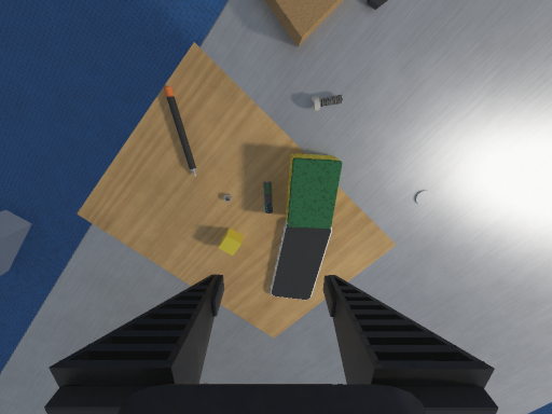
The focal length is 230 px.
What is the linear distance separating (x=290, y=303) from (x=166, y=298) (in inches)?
8.30

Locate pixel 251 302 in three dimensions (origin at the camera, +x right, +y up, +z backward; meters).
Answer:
(-0.042, -0.164, -0.397)

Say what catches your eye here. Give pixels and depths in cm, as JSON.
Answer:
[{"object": "phone", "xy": [299, 261], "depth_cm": 35.6}, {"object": "sponge", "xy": [312, 190], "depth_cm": 28.1}, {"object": "bolt", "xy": [326, 101], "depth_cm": 26.7}, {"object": "block", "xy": [231, 242], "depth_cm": 32.1}, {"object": "battery", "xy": [267, 196], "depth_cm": 31.1}, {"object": "pen", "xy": [180, 128], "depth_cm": 27.6}]

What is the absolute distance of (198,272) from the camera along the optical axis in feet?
1.211

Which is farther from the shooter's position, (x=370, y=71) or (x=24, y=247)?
(x=24, y=247)

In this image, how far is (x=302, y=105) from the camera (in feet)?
0.914

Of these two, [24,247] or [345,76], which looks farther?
[24,247]

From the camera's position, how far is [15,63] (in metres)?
0.855

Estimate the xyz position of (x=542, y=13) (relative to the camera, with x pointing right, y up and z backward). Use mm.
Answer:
(288, 209, -250)

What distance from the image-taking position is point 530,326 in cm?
44.3

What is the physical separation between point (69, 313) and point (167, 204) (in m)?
0.287

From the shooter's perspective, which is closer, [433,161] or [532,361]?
[433,161]

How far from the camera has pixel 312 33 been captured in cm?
25.1

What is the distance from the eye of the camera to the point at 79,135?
96.0 cm

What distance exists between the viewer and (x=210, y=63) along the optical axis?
0.257m

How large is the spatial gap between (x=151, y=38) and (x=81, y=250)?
2.783 feet

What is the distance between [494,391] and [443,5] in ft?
2.499

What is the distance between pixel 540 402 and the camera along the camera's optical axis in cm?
54.8
